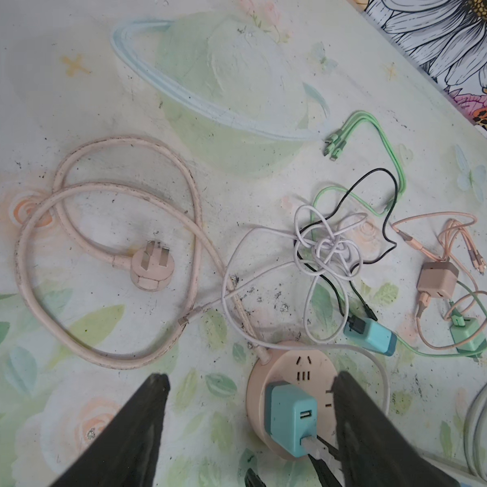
- gripper aperture needed for the teal charger plug at pixel (291, 406)?
- About 1.8 inches.
- Compare the depth of the teal charger plug at pixel (291, 406) and the socket at pixel (302, 367); which is closer to the camera?
- The teal charger plug.
